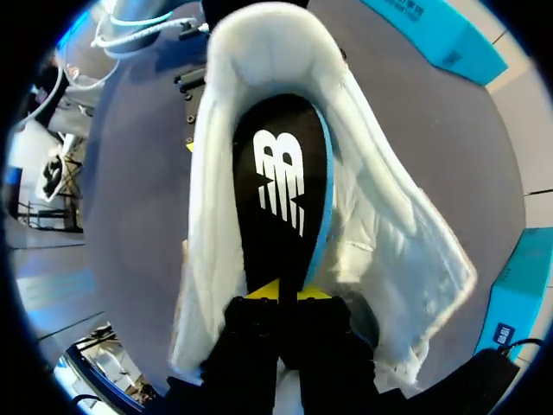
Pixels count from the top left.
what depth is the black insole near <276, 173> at 0.101 metres
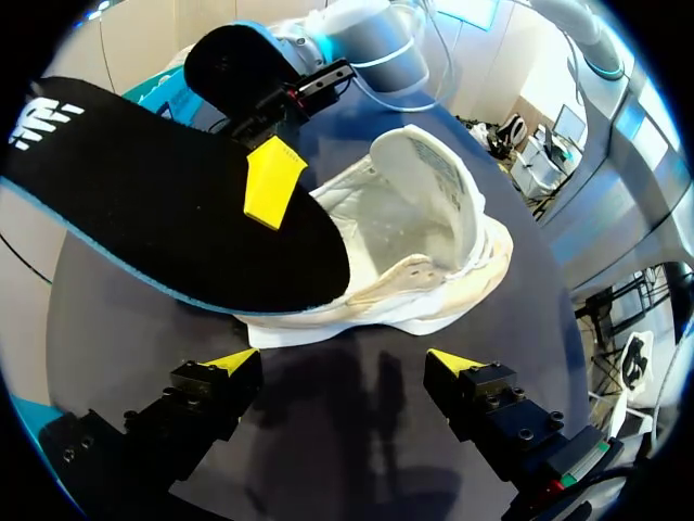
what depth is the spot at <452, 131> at 0.402 metres
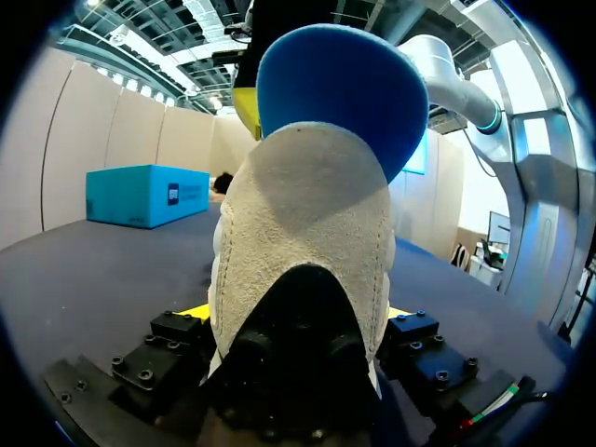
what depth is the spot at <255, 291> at 0.055 metres
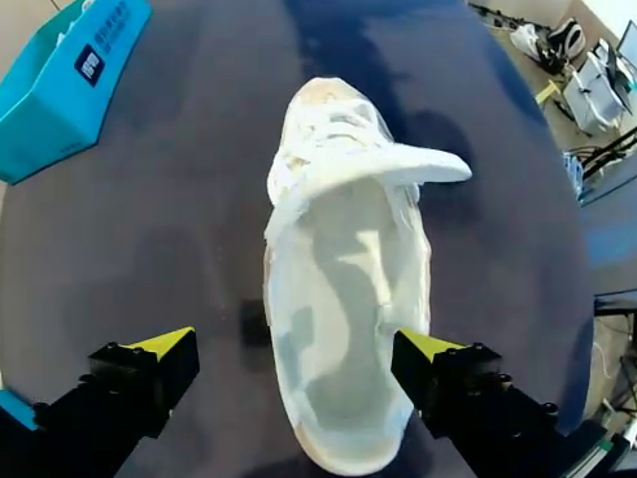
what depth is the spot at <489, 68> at 0.285 metres
